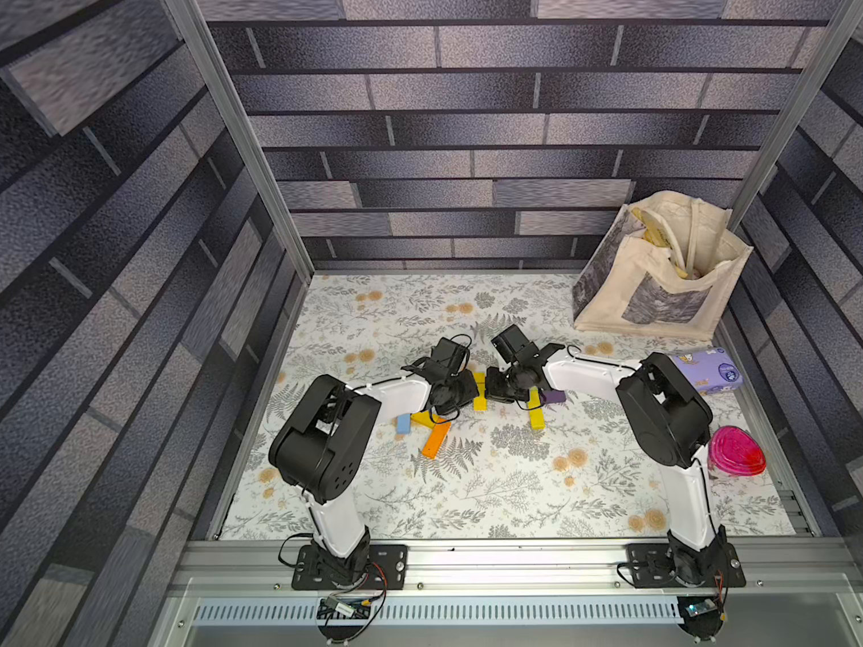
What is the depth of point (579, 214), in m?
1.13
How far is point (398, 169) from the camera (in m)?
1.02
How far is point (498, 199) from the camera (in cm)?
109.4
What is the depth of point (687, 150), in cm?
99.0
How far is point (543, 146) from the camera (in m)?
0.98
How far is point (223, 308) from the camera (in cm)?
87.7
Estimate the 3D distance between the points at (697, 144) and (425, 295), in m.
0.79
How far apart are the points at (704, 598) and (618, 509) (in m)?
0.20
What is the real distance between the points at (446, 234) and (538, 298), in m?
0.32
